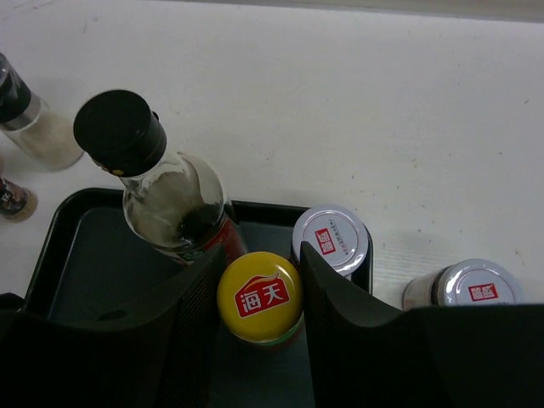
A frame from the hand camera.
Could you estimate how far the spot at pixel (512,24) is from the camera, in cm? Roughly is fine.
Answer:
From where the picture was taken, the spot at pixel (512,24) is about 47 cm away.
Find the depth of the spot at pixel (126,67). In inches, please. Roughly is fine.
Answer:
From the lens, the spot at pixel (126,67) is about 18 in away.
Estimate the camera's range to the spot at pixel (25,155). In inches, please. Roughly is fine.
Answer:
The range from the camera to the spot at pixel (25,155) is 16 in.
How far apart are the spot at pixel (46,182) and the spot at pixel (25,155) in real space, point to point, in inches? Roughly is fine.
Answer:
The actual distance between the spot at pixel (46,182) and the spot at pixel (25,155) is close to 2 in.
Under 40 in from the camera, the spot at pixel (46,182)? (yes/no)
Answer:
yes
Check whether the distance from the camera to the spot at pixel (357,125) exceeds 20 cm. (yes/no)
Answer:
yes
